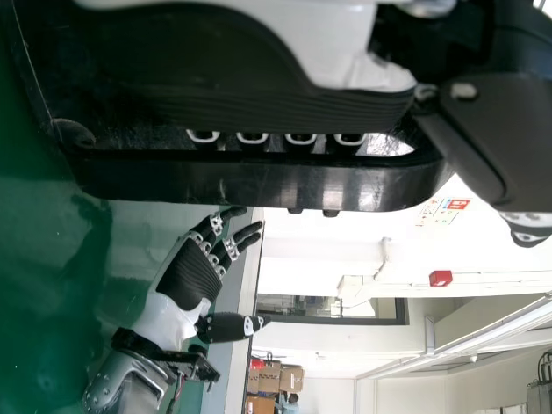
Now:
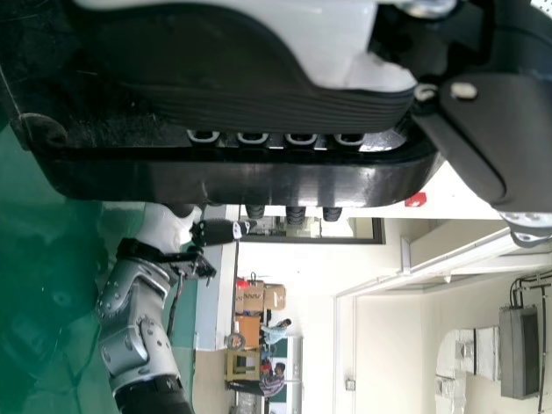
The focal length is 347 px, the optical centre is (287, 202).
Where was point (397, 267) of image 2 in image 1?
[421, 348]
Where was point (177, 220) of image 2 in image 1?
[181, 312]
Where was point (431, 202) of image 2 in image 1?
[456, 281]
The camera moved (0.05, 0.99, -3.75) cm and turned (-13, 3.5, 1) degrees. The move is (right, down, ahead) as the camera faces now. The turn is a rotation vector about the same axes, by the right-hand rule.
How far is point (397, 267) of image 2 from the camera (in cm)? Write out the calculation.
Match in image 1: (421, 348)
Lens distortion: too large to triangulate
Estimated depth: about 312.7 cm
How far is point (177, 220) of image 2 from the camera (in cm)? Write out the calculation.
Match in image 1: (181, 312)
Lens distortion: too large to triangulate
Estimated depth: about 30.9 cm
